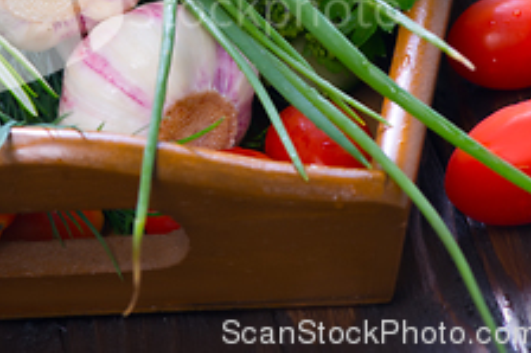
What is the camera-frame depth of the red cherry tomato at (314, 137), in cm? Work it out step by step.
Edge pixels: (287, 106), (361, 167)
Real size parallel to the image plane ≈ 2.5 cm
Size in pixels = √((361 − 287)² + (167 − 106)²) = 96 px
Focal length ≈ 2360 px
Depth = focal length × real size ÷ size in pixels = 2360 × 2.5 ÷ 96 = 61.5 cm
